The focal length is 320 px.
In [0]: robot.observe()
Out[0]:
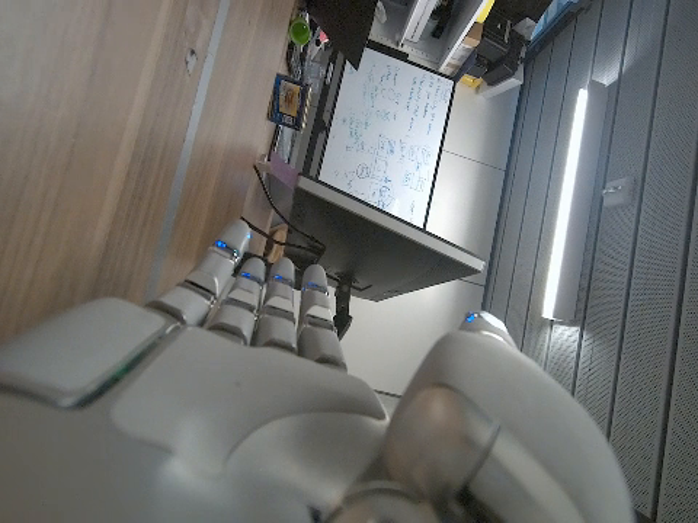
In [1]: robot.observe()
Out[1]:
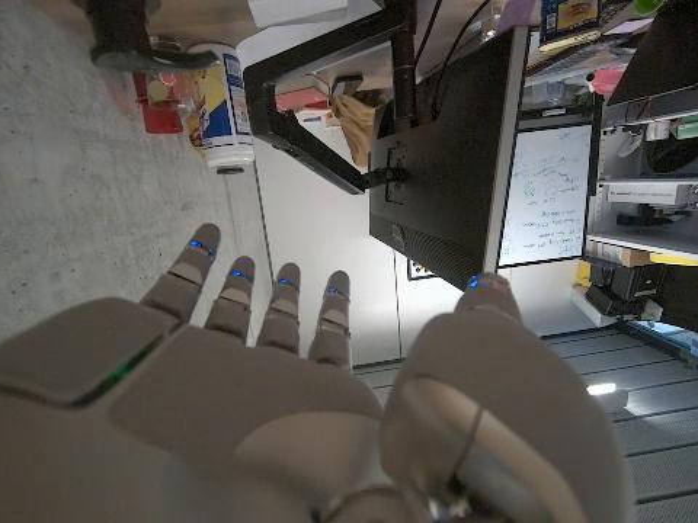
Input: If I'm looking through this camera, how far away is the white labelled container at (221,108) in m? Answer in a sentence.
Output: The distance between the lens and the white labelled container at (221,108) is 0.66 metres.
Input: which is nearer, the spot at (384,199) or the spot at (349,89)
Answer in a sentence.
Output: Of the spot at (384,199) and the spot at (349,89), the camera is closer to the spot at (384,199).
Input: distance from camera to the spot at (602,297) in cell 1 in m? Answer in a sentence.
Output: From where the picture was taken, the spot at (602,297) in cell 1 is about 2.16 metres away.
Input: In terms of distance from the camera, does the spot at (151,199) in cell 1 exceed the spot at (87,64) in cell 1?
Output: yes
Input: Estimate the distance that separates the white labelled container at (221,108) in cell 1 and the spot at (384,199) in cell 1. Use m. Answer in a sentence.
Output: The real-world distance between the white labelled container at (221,108) in cell 1 and the spot at (384,199) in cell 1 is approximately 0.42 metres.
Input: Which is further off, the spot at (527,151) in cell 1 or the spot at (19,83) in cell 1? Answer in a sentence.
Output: Of the spot at (527,151) in cell 1 and the spot at (19,83) in cell 1, the camera is farther from the spot at (527,151) in cell 1.
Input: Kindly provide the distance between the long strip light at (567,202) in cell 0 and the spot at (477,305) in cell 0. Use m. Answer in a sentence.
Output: The 3D distance between the long strip light at (567,202) in cell 0 and the spot at (477,305) in cell 0 comes to 0.94 metres.
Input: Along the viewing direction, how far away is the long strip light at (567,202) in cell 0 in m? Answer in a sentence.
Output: The long strip light at (567,202) in cell 0 is at a depth of 1.72 metres.
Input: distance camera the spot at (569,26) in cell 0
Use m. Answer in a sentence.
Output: As far as I can tell, the spot at (569,26) in cell 0 is 2.23 metres from the camera.
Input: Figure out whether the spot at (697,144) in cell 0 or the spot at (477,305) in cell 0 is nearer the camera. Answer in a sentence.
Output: Of the spot at (477,305) in cell 0 and the spot at (697,144) in cell 0, the shallower in depth is the spot at (697,144) in cell 0.
